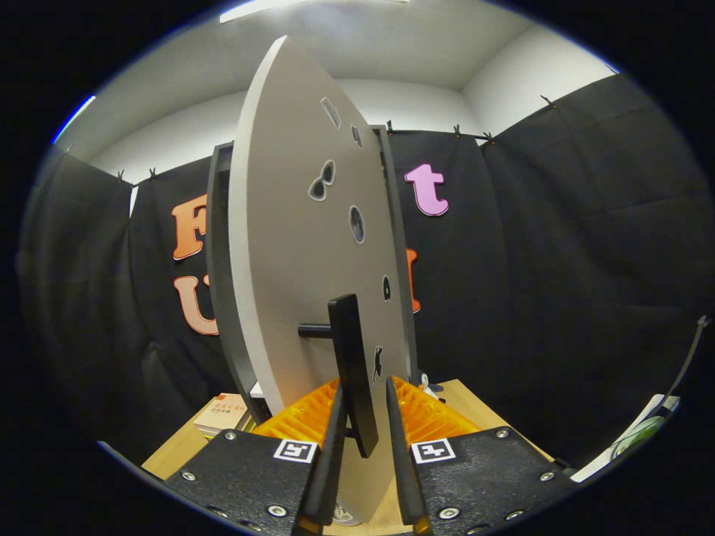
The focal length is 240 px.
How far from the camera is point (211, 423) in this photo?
48.4 centimetres

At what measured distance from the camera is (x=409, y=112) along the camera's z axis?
1.445 m

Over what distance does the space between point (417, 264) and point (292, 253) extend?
35.89 inches

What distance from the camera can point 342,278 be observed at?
228 mm

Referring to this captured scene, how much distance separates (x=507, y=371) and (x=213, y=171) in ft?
5.029

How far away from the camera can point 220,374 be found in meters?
0.919

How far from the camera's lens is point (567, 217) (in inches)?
27.44

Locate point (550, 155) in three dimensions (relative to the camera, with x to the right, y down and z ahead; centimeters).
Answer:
(81.7, -57.7, 69.0)

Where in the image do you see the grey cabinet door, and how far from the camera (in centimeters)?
(305, 246), 17.5 centimeters

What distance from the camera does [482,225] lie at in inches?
41.24

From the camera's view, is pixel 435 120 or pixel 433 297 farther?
pixel 435 120

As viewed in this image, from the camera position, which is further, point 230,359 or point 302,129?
point 230,359

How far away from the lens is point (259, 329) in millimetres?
119

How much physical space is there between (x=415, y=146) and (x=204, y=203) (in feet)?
3.510

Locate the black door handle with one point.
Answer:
(351, 357)

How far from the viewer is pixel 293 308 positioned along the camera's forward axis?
0.150m

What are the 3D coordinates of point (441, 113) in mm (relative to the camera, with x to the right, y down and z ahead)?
(631, -1412, 1473)

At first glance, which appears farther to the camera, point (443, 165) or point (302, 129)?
point (443, 165)

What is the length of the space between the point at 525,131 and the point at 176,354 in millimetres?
2104
